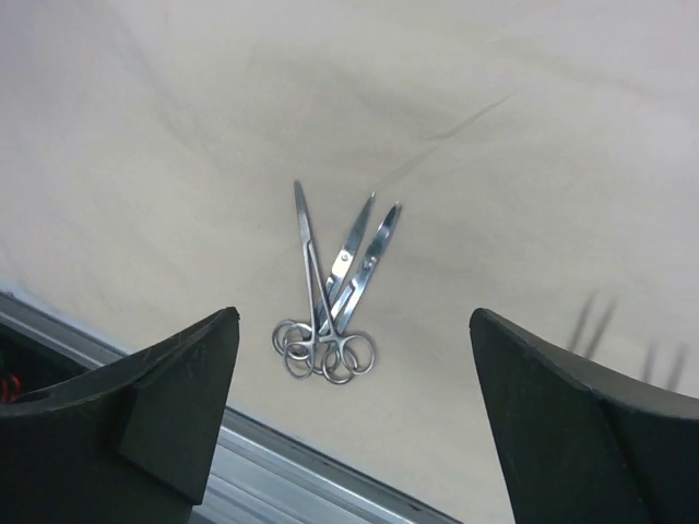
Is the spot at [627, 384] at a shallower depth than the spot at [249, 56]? yes
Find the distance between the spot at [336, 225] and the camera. 29.7 cm
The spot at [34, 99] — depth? 34.7 cm
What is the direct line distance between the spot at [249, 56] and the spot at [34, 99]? 19.8 cm
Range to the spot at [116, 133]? 33.1 cm
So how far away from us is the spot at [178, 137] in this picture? 31.7 cm
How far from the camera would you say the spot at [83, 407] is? 6.7 cm
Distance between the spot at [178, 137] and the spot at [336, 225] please 13.8 cm
